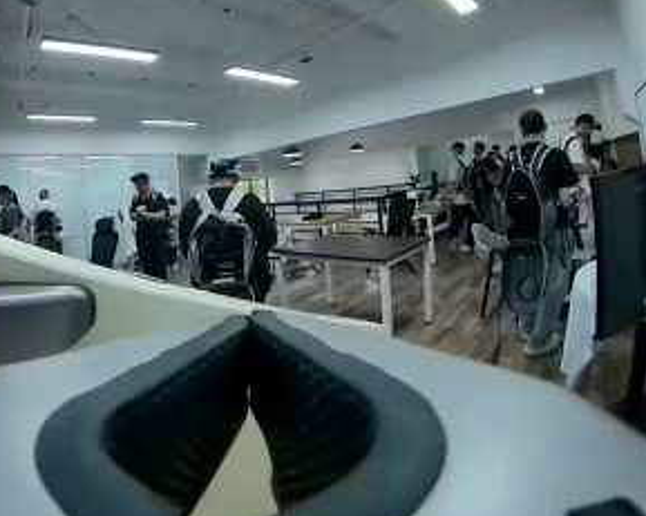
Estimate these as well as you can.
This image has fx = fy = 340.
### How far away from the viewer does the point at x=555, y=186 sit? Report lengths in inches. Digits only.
76.9

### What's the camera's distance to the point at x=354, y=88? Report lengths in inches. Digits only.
196.0

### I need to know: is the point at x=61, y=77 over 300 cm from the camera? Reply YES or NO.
YES

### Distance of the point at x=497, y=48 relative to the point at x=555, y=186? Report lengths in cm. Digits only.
281.5

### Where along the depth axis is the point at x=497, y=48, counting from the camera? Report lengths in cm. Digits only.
360.4

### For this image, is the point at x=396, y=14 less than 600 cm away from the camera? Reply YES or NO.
YES

